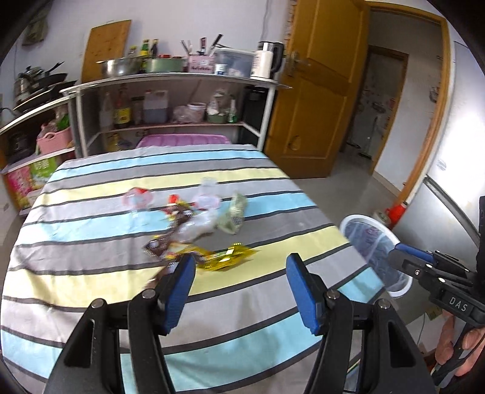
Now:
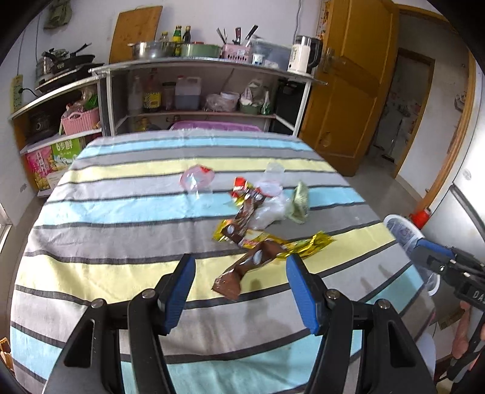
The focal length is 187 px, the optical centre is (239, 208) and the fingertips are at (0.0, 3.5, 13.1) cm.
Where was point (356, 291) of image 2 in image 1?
[285, 300]
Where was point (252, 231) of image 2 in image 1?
[178, 244]
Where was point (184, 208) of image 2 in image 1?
[127, 226]
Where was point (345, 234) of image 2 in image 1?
[281, 242]
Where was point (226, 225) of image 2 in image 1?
[151, 241]
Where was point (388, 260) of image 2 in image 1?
[336, 265]
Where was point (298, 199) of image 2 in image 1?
[232, 211]
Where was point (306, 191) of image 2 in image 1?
[243, 201]
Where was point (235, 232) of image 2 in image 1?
[158, 246]
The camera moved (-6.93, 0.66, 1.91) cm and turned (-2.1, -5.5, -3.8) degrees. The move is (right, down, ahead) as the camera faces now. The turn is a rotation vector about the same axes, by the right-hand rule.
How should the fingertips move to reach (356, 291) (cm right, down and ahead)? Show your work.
In image 1: (285, 300)
Lens distortion: too large to triangulate
Estimated depth ≈ 16.9 cm
Right of the camera ≈ 13.5 cm
Down from the camera ≈ 9.7 cm
From the fingertips = (right, down, depth) − fingertips = (13.5, 9.7, 16.9) − (0.0, 3.5, 13.1) = (13.5, 6.2, 3.8) cm
Between the fingers? no
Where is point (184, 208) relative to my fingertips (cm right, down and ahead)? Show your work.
In image 1: (127, 226)
Lens distortion: too large to triangulate
Estimated depth ≈ 23.0 cm
Right of the camera ≈ -7.0 cm
Down from the camera ≈ 0.1 cm
From the fingertips = (right, down, depth) − fingertips = (-7.0, 0.1, 23.0) − (0.0, 3.5, 13.1) = (-7.0, -3.4, 9.9) cm
Between the fingers? no
